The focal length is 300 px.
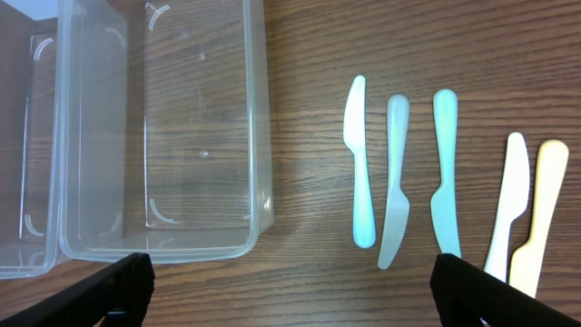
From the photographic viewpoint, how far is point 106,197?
1.099ft

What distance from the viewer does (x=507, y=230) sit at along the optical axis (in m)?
0.27

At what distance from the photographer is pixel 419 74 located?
0.987 ft

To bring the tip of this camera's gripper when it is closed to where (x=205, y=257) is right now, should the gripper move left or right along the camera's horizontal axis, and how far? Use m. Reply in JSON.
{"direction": "left", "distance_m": 0.064}

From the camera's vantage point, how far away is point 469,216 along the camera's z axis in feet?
0.92

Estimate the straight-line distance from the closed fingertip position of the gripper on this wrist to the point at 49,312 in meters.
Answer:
0.06

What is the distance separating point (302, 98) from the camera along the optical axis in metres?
0.33

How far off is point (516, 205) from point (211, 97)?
0.34 m

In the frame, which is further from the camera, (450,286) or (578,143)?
(578,143)

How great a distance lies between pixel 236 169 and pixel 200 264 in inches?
4.58

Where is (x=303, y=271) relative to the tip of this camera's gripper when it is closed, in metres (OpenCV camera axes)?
(0.017, 0.080, 0.214)

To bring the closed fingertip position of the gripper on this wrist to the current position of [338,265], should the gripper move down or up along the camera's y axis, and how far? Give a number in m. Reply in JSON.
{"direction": "down", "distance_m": 0.071}

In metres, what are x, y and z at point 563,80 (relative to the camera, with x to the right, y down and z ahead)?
(0.257, -0.076, 0.272)

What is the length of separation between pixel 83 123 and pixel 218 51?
166mm

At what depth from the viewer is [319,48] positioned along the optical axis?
327 mm

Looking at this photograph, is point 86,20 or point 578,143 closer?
point 578,143

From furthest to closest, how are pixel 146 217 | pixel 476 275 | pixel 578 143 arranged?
pixel 146 217
pixel 578 143
pixel 476 275

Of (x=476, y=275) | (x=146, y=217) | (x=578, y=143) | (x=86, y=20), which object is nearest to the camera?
(x=476, y=275)

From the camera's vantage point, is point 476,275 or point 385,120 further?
point 385,120

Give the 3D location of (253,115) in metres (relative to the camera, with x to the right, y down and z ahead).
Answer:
(-0.028, -0.037, 0.238)

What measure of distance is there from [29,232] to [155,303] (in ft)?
0.69

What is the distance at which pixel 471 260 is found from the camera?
0.903 ft

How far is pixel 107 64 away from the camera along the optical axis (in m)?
0.34

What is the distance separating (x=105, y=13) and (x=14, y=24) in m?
0.17

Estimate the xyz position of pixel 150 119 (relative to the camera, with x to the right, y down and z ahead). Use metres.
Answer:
(-0.172, -0.053, 0.367)

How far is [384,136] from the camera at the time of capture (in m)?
0.30
